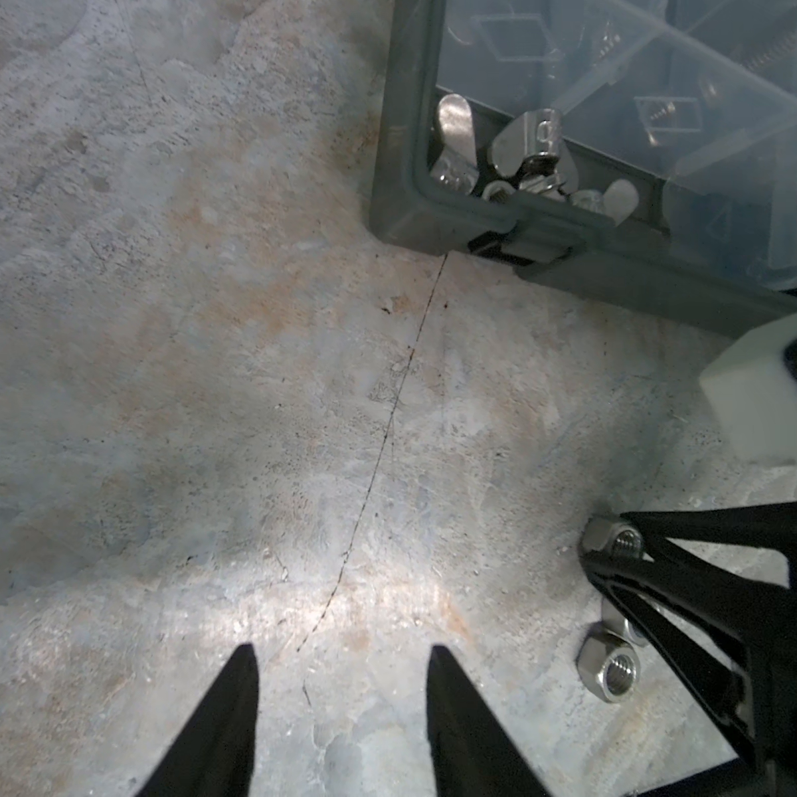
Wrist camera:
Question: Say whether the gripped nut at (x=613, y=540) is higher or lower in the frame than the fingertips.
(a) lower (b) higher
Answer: b

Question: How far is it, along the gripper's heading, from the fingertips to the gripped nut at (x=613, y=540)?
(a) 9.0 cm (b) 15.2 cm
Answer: a

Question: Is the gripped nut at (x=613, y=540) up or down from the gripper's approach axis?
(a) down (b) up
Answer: a

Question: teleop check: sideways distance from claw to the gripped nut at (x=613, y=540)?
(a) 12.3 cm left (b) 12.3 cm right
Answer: b

